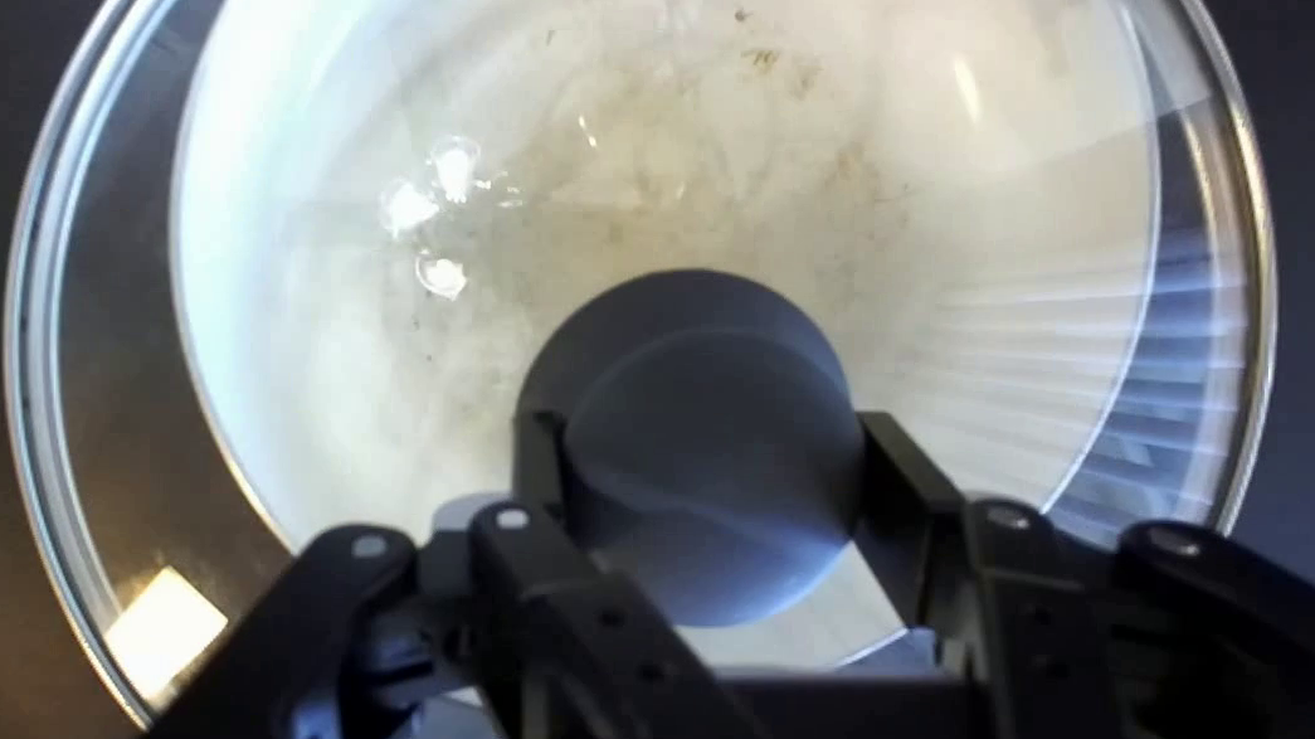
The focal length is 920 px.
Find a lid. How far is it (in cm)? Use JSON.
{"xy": [400, 129], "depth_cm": 29.6}
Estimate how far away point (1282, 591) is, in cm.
10.9
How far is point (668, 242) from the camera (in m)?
0.315
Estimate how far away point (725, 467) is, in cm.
15.2
